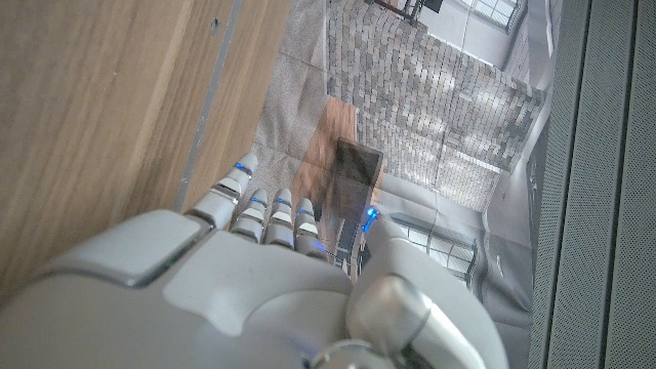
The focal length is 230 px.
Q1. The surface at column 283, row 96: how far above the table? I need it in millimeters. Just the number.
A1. 32

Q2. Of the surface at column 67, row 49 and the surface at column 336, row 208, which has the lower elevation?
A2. surface at column 67, row 49

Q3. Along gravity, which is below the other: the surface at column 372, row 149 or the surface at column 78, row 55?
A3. surface at column 78, row 55

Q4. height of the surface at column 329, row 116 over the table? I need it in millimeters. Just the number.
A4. 152

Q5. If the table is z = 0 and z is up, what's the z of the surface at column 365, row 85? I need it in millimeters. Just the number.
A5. 225

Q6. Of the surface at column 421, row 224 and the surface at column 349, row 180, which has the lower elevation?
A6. surface at column 349, row 180

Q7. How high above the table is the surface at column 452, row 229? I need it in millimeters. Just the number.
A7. 530

